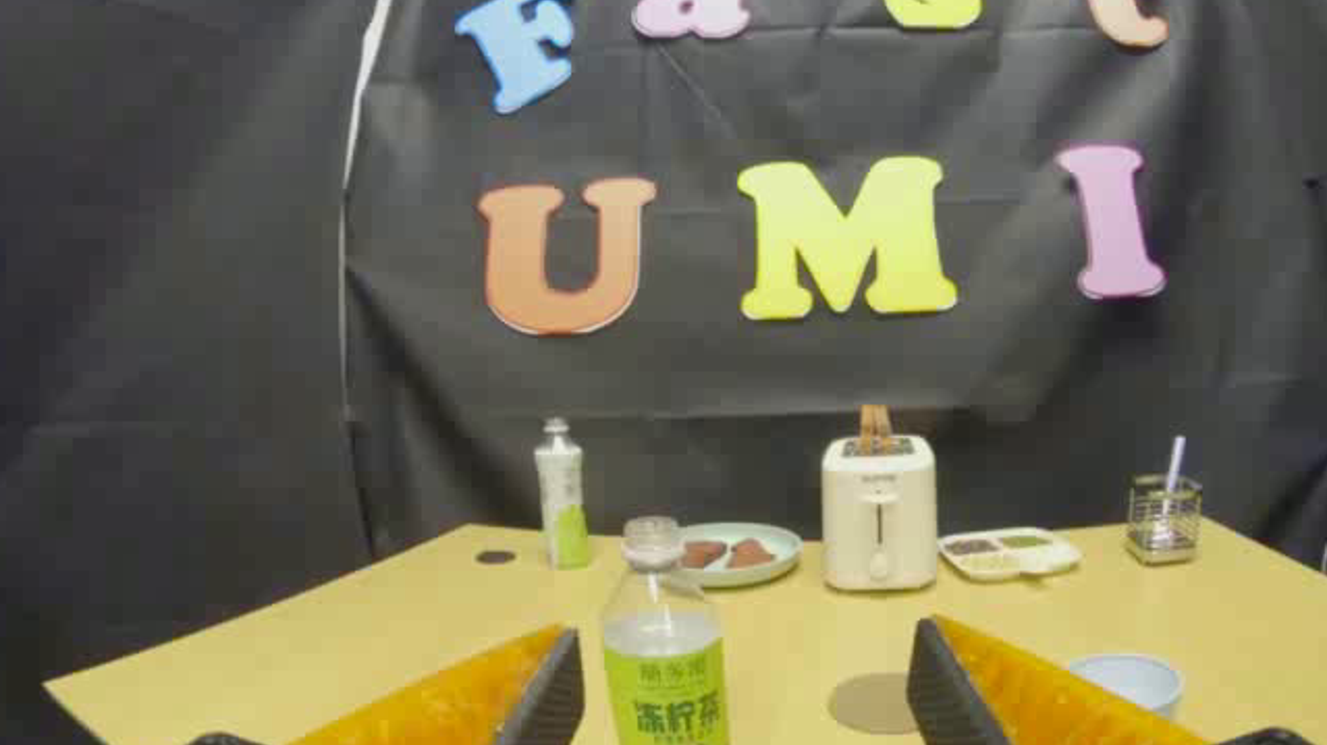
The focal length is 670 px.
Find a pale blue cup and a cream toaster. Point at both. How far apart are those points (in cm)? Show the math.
Pale blue cup: pixel (1130, 679), depth ≈ 29.3 cm
Cream toaster: pixel (879, 511), depth ≈ 67.6 cm
Difference across the image ≈ 8.8 cm
Depth difference = 67.6 - 29.3 = 38.3 cm
Straight-line distance = √(difference across the image² + depth difference²) = √(8.8² + 38.3²) = 39.3 cm
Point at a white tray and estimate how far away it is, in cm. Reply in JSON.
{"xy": [1008, 557], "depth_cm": 70.2}
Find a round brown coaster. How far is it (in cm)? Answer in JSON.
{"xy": [879, 702], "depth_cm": 42.6}
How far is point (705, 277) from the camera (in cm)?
103.7
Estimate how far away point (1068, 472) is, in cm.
96.3
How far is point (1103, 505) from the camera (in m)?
0.952
